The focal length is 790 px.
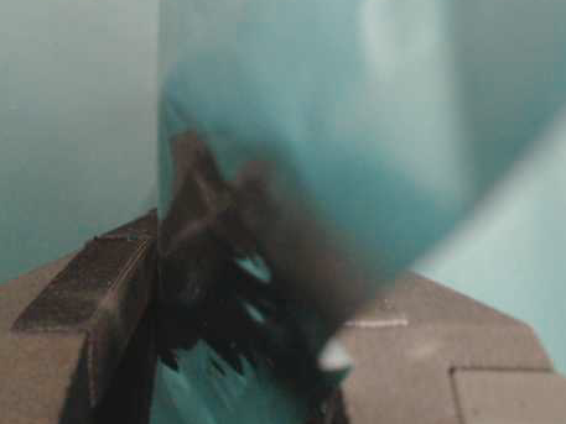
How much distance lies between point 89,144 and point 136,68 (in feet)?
0.08

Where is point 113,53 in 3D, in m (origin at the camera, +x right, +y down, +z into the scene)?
(-0.042, -0.040, 0.195)

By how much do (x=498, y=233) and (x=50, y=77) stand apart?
0.11m

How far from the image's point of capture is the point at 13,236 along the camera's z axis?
0.571 ft

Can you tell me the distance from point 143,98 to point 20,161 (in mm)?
33

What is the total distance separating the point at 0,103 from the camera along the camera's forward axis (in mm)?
186

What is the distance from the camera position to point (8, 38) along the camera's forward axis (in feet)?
0.63

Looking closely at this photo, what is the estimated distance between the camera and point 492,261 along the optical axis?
0.608 feet

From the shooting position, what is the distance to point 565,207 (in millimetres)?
195

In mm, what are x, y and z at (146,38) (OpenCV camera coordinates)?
(-34, -44, 198)

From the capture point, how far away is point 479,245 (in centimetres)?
18.7

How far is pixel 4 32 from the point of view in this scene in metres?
0.19

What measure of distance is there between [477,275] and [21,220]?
0.10 meters

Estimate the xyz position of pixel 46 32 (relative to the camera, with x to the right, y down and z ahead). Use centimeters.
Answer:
(-6.0, -4.5, 19.5)

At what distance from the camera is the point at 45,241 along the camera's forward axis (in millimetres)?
174

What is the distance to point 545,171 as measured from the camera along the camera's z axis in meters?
0.20
